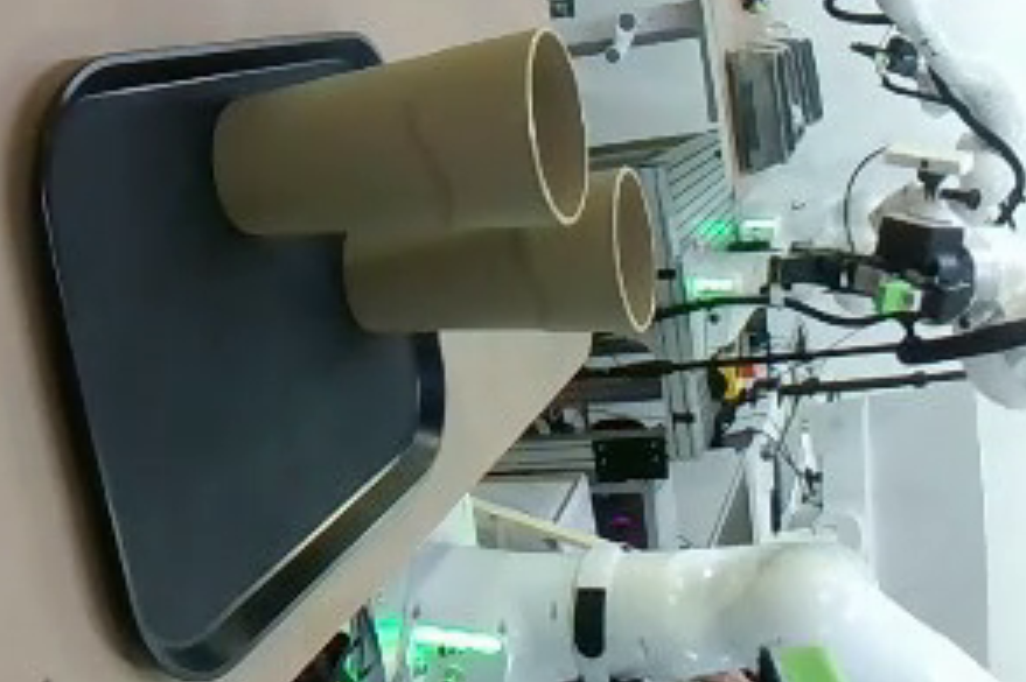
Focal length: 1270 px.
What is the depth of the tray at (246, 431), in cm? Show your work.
True span ≈ 26.3 cm
Opposite edges: (182, 51), (299, 595)
Span in the image = sqrt((299 - 182)^2 + (595 - 51)^2) = 556 px
Depth = focal length * true span / span in the image = 1270 * 26.3 / 556 = 60.1 cm
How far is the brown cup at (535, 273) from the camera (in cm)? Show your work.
True span ≈ 16.6 cm
Opposite edges: (355, 318), (651, 245)
Span in the image = sqrt((651 - 355)^2 + (318 - 245)^2) = 305 px
Depth = focal length * true span / span in the image = 1270 * 16.6 / 305 = 69.1 cm
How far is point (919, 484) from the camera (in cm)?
249.1
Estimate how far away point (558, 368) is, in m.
1.05
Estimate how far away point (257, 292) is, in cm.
60.7
